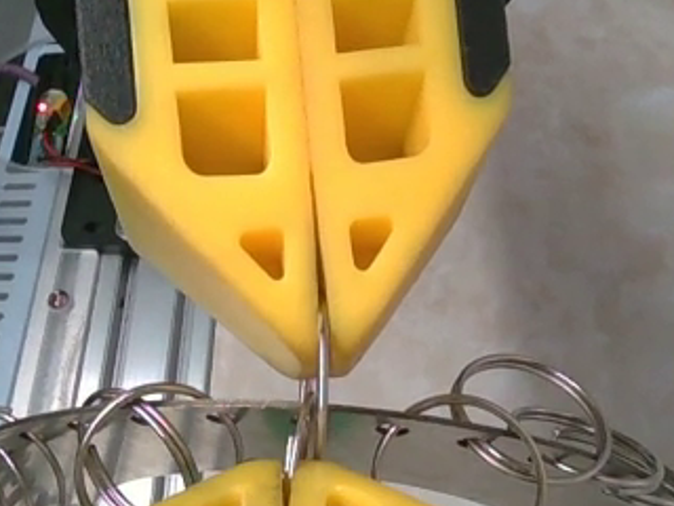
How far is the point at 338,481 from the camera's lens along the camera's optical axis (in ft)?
0.28

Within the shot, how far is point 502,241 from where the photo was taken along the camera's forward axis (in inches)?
16.40

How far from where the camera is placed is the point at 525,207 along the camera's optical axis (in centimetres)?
42.7

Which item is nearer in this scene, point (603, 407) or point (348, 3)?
point (348, 3)

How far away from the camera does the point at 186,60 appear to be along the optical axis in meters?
0.10

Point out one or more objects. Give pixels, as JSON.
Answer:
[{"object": "keyring", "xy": [569, 475]}]

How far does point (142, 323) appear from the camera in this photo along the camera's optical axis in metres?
0.39

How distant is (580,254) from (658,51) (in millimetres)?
153

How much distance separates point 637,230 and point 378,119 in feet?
1.14

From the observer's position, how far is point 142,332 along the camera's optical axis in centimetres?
38.9

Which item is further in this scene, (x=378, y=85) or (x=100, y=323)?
(x=100, y=323)

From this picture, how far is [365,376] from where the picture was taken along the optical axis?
0.38 m

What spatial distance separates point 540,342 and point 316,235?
309mm

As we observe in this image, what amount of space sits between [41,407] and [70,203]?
0.353ft

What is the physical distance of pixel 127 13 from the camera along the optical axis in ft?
0.31

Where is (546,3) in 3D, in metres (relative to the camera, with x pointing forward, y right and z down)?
(0.505, 0.128, -0.153)

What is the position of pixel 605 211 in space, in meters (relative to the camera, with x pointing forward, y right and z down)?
(0.427, 0.135, -0.021)

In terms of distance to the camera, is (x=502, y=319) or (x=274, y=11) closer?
(x=274, y=11)
